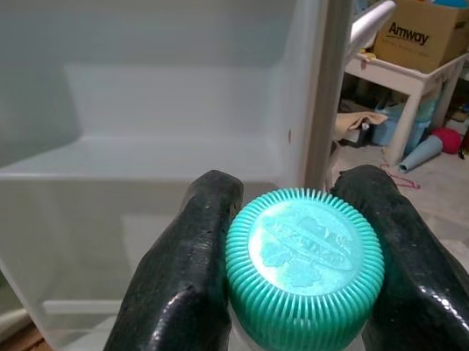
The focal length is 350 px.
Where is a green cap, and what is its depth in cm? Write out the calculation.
Location: (304, 257)
Endpoints: (227, 275), (383, 275)
Span in the image = 383 − 227 = 156 px
Real span ≈ 2.9 cm
Distance from the camera = focal length × real span / span in the image = 350 × 2.9 / 156 = 6.5 cm
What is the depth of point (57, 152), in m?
0.395
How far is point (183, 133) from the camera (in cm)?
41.0
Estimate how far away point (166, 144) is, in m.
0.407
